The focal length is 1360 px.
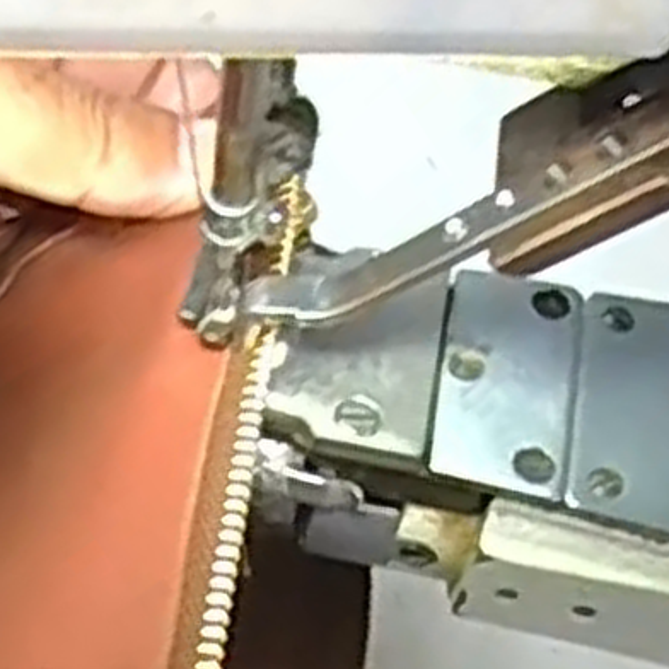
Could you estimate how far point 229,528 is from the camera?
0.654ft

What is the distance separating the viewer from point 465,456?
215 mm

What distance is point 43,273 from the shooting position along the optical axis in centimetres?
25.5

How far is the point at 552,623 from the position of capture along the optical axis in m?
0.231

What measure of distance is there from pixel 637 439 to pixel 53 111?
4.28 inches

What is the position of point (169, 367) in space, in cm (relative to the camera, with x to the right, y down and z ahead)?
(-2.6, 0.5, 21.5)

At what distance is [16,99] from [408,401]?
0.264ft

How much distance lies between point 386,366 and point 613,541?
0.045m

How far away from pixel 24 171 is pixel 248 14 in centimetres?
12.5

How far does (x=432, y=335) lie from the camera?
0.226 m

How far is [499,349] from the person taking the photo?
0.751ft

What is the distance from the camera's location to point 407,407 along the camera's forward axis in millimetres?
217

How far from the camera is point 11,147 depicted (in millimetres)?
224

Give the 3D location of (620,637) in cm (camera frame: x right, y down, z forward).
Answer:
(4.7, 5.1, 23.0)

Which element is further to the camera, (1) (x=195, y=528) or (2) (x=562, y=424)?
(2) (x=562, y=424)

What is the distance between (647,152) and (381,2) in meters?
0.078

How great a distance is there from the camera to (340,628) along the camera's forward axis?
0.315 m

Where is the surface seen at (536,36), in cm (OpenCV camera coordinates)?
(1.6, -2.4, 11.3)
